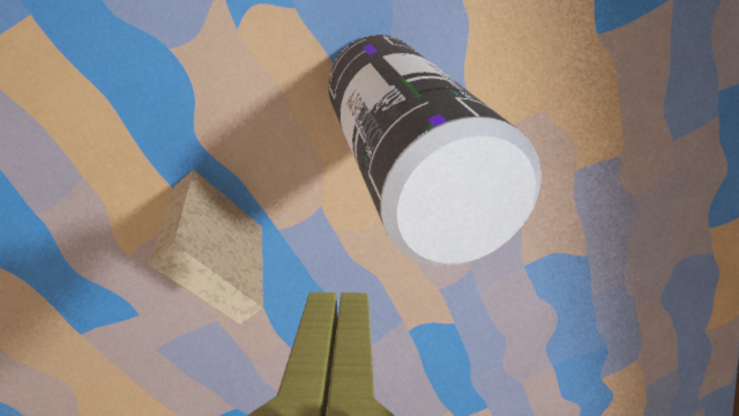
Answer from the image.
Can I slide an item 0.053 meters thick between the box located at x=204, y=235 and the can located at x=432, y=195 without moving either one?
yes
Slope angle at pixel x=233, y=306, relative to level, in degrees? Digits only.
0
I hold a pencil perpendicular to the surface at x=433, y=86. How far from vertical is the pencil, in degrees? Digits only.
90
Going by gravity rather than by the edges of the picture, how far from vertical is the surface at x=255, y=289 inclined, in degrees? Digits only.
0
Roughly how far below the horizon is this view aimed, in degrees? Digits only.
57
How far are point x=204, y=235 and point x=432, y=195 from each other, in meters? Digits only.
0.130
